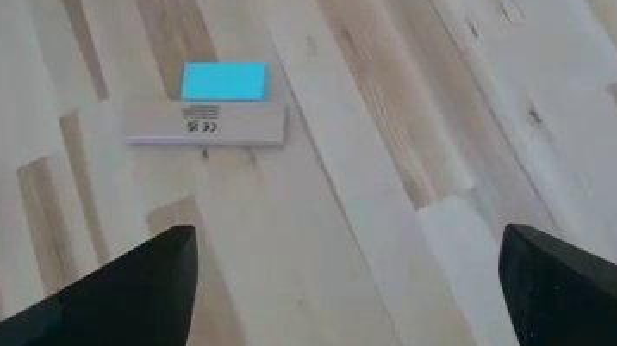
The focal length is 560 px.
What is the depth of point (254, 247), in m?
0.39
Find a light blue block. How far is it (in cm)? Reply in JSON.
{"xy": [216, 81], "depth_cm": 41.5}
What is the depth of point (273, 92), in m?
0.42
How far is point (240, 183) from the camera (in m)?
0.40
